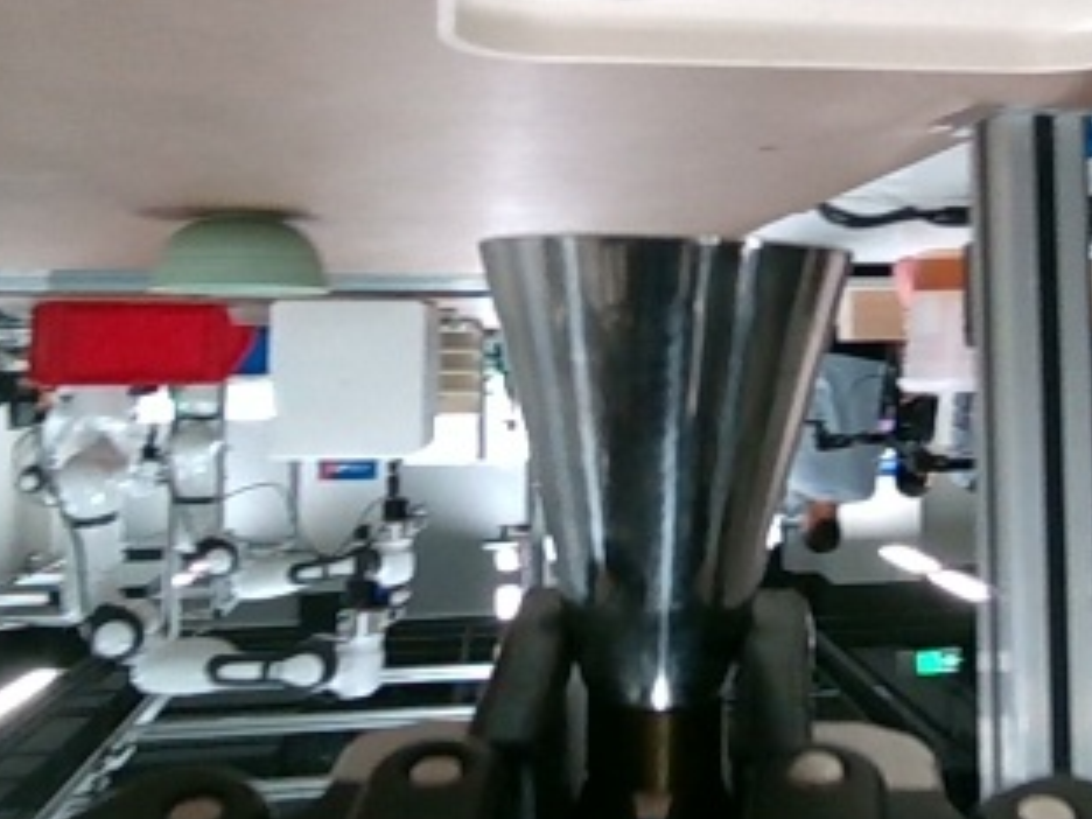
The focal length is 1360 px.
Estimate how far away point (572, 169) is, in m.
0.774
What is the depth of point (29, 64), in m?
0.482
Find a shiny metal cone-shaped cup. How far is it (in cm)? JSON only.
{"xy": [656, 351], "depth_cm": 13.6}
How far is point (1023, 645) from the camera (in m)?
0.530
